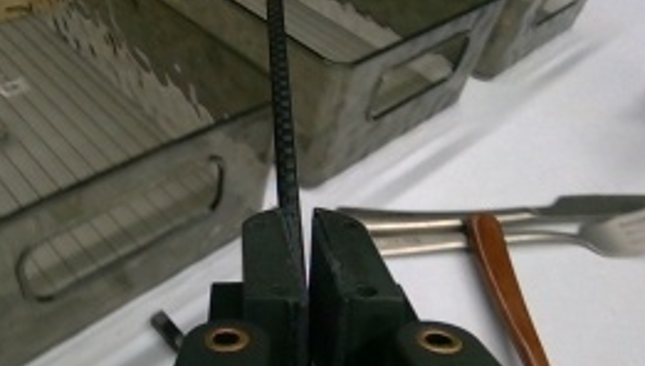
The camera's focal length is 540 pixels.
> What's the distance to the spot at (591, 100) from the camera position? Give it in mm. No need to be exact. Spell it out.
four hundred eleven millimetres
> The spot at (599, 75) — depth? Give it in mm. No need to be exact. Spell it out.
four hundred thirty-eight millimetres
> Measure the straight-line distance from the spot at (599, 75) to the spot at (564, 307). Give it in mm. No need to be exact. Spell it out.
two hundred thirty-eight millimetres
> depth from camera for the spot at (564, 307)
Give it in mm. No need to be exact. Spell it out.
two hundred sixty-eight millimetres
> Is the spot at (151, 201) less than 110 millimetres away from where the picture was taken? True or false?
false
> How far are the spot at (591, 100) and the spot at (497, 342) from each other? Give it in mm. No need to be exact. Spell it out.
two hundred thirty-eight millimetres
